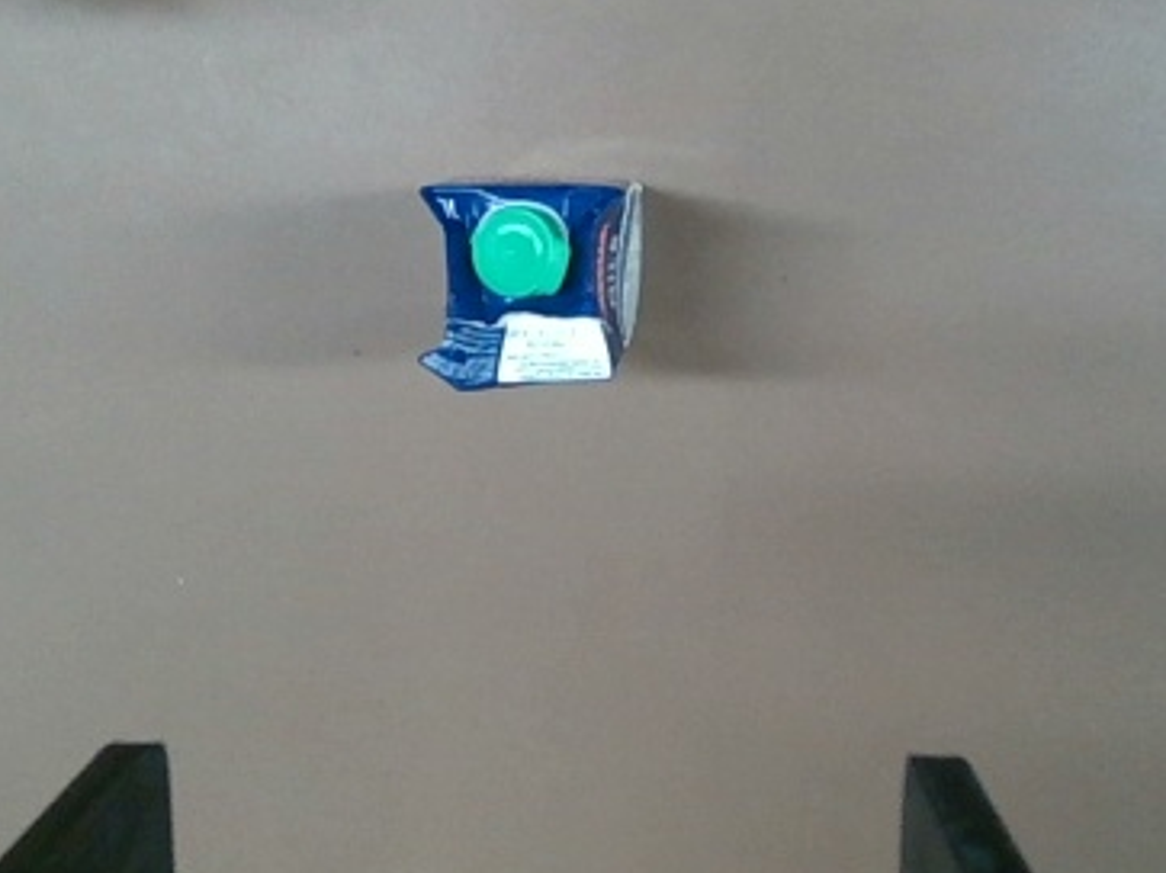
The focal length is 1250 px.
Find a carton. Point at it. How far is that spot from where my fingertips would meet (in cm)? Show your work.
Where the fingertips would meet: pixel (539, 824), depth ≈ 16.4 cm
Carton: pixel (531, 280), depth ≈ 42.5 cm
Ahead = object depth − fingertip depth = 42.5 − 16.4 = 26.1 cm
Right of the fingertips ≈ -1.9 cm
Down from the fingertips ≈ -8.7 cm
Total distance = √(ahead² + right² + down²) = √(26.1² + (-1.9)² + (-8.7)²) = 27.6 cm
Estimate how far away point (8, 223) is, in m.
0.630
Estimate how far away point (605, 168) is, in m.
0.617
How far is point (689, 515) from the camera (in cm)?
64.1
